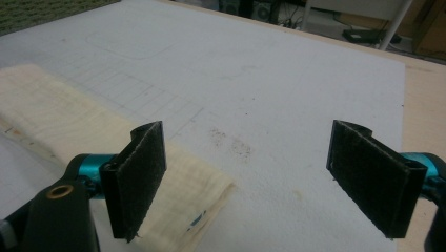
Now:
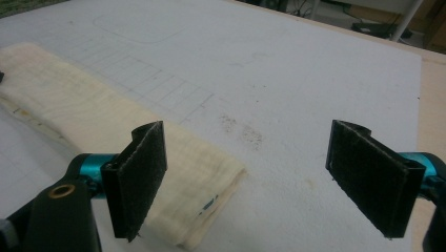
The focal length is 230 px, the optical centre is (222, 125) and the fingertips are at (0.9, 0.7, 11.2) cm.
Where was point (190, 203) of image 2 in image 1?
[179, 219]
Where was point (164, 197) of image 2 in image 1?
[154, 214]
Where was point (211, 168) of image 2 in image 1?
[200, 183]
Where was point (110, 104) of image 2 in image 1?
[102, 121]
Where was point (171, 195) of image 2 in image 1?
[161, 212]
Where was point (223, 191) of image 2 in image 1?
[211, 206]
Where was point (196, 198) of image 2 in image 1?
[184, 214]
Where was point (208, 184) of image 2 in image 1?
[197, 199]
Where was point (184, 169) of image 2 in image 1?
[174, 185]
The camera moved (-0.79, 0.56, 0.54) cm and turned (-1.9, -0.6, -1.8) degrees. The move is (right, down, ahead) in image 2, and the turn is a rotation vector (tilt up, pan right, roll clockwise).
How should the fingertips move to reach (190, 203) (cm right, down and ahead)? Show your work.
Same point in image 1: (179, 219)
Lens distortion: small
Without the rotation = (179, 219) rotated by (1.9, 0.6, 1.8) degrees = (179, 209)
Disparity in x = 179 − 190 = -11 px
Pixels from centre = 179 − 222 = -43 px
Depth = (focal length × move right − pixels from centre × move ahead) / disparity = (230 × (-0.79) − (-43) × 0.54) / (-11) = (-181.7 − (-23.22)) / (-11) = -158.48 / (-11) = 14.4 cm
Right of the camera = (x − centre x) × depth / focal length = (190 − 222) × 14.4 / 230 = -2.0 cm
Down from the camera = (y − centre y) × depth / focal length = (203 − 125) × 14.4 / 230 = 4.9 cm
From the fingertips = (right, down, depth) − fingertips = (-2.0, 4.9, 14.4) − (0.9, 0.7, 11.2) = (-2.9, 4.2, 3.2) cm
If I closed now, would that point be between the fingertips? no
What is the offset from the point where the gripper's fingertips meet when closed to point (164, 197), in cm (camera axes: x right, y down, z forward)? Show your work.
Same point in image 1: (154, 214)
Lens distortion: small
Without the rotation = (154, 214) rotated by (1.9, 0.6, 1.8) degrees = (155, 203)
Disparity in x = 155 − 164 = -9 px, too small to triangulate
Depth by eye ≈ 15.4 cm
Right of the camera = (x − centre x) × depth / focal length = (164 − 222) × 15.4 / 230 = -3.9 cm
Down from the camera = (y − centre y) × depth / focal length = (197 − 125) × 15.4 / 230 = 4.8 cm
From the fingertips = (right, down, depth) − fingertips = (-3.9, 4.8, 15.4) − (0.9, 0.7, 11.2) = (-4.8, 4.1, 4.2) cm
If I closed now, would that point be between the fingertips? no
